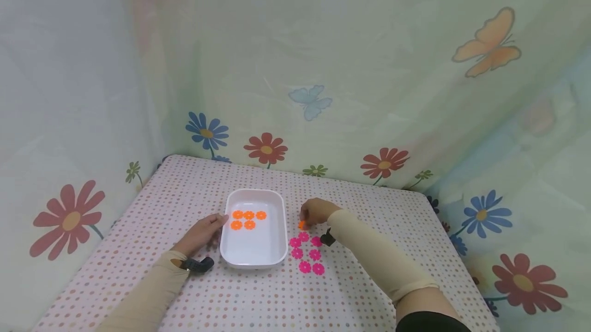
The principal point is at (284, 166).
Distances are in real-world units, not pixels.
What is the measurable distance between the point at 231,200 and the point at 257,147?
8.87 inches

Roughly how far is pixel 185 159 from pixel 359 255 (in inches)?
26.96

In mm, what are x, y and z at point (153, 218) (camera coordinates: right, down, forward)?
(-367, 162, 617)

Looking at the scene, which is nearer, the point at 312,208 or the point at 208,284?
the point at 208,284

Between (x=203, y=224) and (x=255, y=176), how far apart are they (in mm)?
297

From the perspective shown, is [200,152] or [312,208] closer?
[312,208]

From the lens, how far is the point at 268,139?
0.742 metres

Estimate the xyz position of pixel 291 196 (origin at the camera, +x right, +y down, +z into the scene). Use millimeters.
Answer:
(27, 116, 758)

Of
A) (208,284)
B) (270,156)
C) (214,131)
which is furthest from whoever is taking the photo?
(270,156)

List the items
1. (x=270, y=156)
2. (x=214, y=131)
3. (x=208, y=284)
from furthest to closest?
1. (x=270, y=156)
2. (x=214, y=131)
3. (x=208, y=284)

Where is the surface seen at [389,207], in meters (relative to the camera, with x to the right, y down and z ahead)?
(0.380, 0.162, 0.789)

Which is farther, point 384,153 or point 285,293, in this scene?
point 384,153

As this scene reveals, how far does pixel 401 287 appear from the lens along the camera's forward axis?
14.14 inches

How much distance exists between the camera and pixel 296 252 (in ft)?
1.990

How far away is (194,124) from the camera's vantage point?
73.5 centimetres

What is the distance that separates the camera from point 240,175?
0.802m

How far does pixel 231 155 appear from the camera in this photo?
0.811 metres

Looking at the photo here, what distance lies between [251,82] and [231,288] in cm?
57.4

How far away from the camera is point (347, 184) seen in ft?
2.771

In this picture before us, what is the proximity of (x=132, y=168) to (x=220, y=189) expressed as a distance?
0.843 ft

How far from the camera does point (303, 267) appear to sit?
573 millimetres

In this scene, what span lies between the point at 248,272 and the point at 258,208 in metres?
0.207

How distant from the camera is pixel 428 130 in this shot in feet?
2.235
